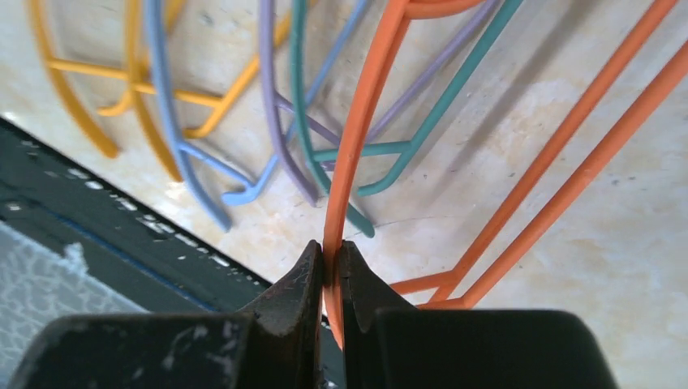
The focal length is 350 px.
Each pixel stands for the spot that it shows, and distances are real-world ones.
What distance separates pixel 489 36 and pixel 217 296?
0.294 metres

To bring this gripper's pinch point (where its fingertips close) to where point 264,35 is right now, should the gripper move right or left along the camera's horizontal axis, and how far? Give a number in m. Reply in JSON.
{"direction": "left", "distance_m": 0.036}

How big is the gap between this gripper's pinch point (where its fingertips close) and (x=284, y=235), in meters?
0.130

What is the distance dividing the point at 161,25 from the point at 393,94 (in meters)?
0.136

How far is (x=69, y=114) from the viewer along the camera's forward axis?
0.268 m

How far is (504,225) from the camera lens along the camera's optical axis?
0.225 m

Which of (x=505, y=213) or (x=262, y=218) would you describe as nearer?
(x=505, y=213)

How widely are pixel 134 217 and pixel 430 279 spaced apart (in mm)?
253

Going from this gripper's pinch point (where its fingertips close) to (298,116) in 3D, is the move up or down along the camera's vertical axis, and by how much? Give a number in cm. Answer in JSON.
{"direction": "up", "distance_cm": 6.6}

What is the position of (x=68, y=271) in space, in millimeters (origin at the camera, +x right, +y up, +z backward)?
(-283, -77, -355)

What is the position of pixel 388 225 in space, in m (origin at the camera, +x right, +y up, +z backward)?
(0.031, -0.020, -0.245)

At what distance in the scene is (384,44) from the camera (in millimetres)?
108

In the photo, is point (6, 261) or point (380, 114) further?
point (6, 261)

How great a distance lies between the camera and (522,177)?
0.680 ft

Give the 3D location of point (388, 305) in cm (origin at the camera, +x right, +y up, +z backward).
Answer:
(1.0, -2.5, -8.0)

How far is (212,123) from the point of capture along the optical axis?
9.21 inches

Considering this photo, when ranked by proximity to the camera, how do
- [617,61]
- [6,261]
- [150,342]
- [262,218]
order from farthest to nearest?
[6,261] → [262,218] → [617,61] → [150,342]

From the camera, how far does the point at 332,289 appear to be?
0.414 ft

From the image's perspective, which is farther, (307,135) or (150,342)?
(307,135)

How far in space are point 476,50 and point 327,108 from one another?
8.9 cm

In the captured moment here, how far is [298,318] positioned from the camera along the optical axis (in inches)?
2.67

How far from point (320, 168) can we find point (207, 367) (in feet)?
0.634

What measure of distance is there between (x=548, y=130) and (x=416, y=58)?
8.2cm

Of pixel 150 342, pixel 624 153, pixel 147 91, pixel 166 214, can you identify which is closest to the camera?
pixel 150 342

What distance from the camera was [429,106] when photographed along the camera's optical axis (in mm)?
201

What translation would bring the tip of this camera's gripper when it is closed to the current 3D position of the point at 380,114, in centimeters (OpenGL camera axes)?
(2.6, 7.0, -6.1)

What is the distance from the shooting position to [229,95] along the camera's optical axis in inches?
8.68
